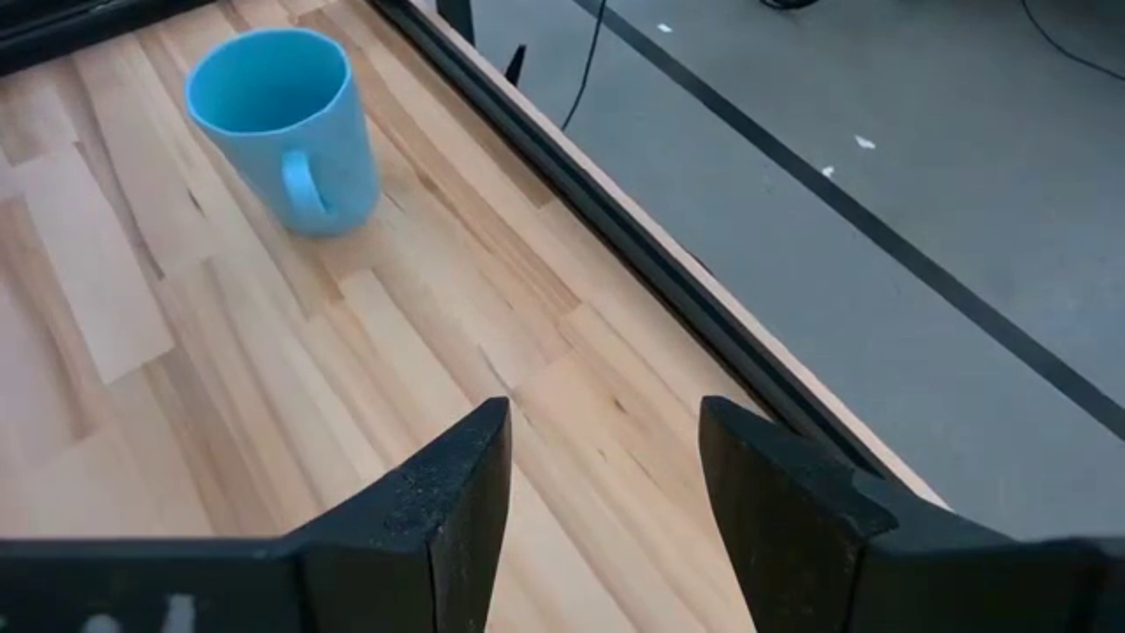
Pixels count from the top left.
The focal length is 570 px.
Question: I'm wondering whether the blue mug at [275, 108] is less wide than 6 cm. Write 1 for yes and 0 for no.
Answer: 0

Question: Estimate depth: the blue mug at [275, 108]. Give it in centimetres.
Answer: 36.1 cm

